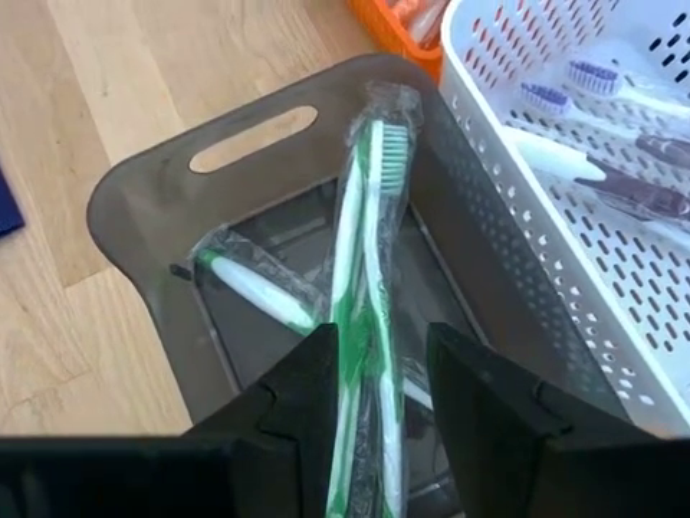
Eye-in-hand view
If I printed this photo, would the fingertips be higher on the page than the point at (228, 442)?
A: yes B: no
A
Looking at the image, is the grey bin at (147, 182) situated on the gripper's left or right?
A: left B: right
A
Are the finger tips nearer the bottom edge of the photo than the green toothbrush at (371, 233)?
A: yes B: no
A
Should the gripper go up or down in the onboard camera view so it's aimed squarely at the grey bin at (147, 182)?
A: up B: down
A
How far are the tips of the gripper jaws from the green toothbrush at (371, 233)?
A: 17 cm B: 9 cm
B
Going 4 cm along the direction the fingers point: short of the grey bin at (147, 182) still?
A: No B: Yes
B
